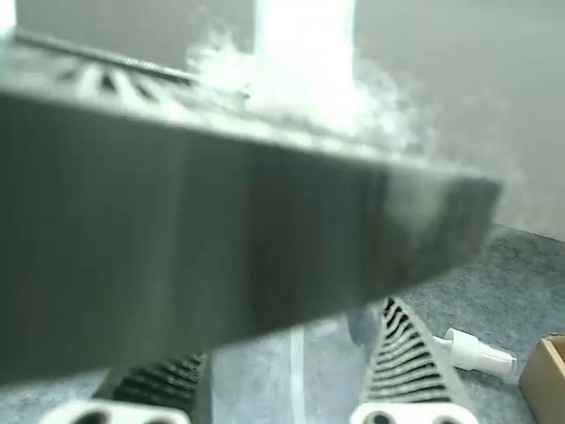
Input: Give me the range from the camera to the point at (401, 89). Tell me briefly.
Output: Depth: 16.5 in.
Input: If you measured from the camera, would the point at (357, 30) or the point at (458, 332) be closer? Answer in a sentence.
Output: It looks like the point at (458, 332) is nearer.
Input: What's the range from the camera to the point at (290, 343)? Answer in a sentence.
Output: It's roughly 3.8 in from the lens.
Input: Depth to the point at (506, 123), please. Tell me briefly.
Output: Approximately 15.4 in.
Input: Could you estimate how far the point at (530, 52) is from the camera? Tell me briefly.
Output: Roughly 14.1 in from the viewpoint.
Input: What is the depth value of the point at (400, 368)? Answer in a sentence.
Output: The point at (400, 368) sits about 3.6 in away.
